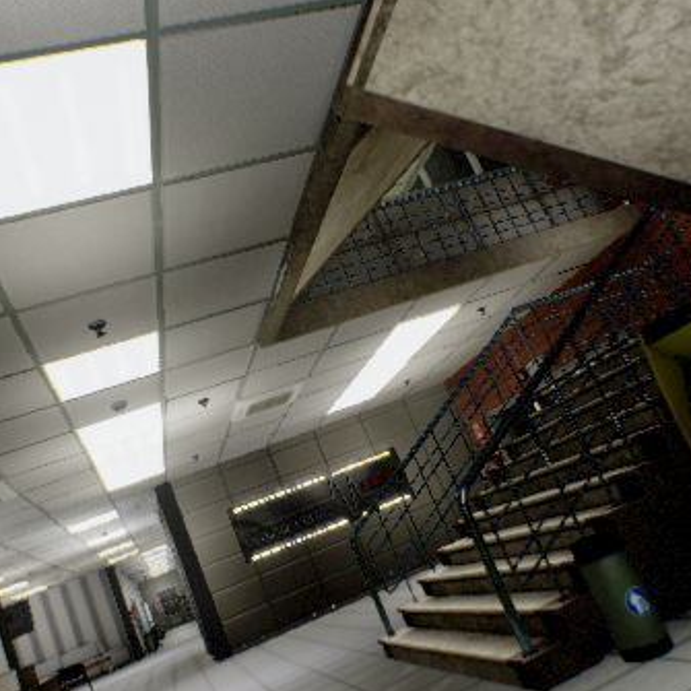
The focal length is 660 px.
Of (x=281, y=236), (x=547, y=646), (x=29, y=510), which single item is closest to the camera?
(x=547, y=646)

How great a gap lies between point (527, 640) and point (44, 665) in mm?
21416

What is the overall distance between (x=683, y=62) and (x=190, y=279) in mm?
3187

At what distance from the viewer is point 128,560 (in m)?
22.2

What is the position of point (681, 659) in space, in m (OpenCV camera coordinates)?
(1.63, 1.54, 3.20)

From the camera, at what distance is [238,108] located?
11.2 ft

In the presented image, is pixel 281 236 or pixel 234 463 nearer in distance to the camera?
pixel 281 236

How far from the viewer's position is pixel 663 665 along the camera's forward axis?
321 cm

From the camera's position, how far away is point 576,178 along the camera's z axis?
3.97m

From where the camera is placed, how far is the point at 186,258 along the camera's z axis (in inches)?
179

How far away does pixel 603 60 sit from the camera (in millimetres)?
3267

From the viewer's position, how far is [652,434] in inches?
168

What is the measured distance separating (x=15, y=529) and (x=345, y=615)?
18.2 ft

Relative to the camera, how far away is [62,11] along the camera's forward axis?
8.20ft

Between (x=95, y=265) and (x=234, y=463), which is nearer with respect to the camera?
(x=95, y=265)

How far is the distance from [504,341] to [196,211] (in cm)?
842

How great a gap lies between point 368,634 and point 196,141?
6139 mm

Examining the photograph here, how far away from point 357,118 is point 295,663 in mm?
6308

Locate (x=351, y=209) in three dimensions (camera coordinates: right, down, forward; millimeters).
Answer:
(22, -1225, 6359)

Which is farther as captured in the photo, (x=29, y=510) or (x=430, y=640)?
(x=29, y=510)

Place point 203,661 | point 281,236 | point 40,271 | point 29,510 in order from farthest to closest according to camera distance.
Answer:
point 203,661 > point 29,510 > point 281,236 > point 40,271

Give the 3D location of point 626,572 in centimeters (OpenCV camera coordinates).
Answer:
(146, 121, 347)

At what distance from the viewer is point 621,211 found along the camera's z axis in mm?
8438
